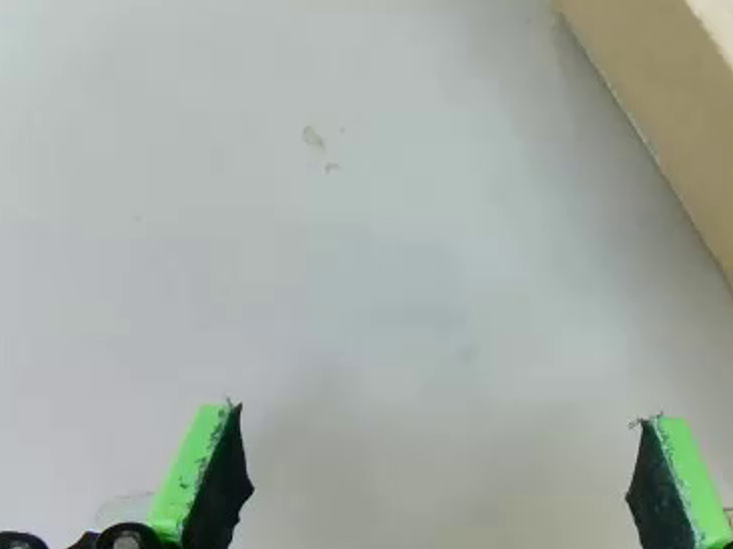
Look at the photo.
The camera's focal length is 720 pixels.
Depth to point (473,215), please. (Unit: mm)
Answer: 226
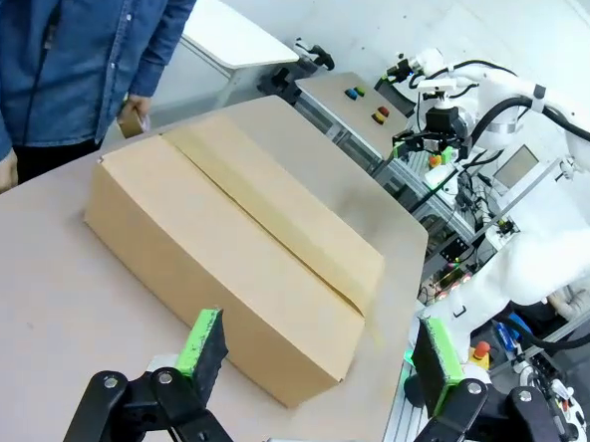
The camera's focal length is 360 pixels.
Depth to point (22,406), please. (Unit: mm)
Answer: 235
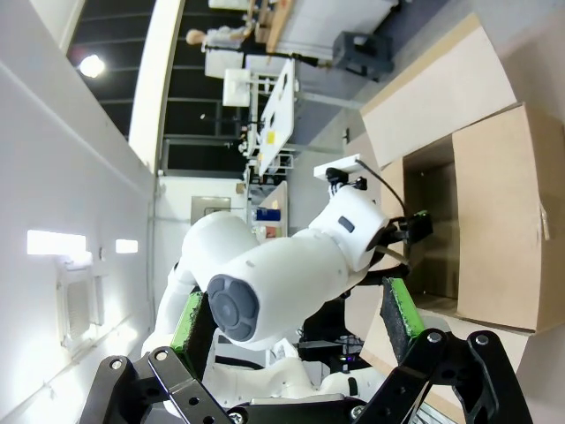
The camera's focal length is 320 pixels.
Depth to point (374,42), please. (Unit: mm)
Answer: 1278
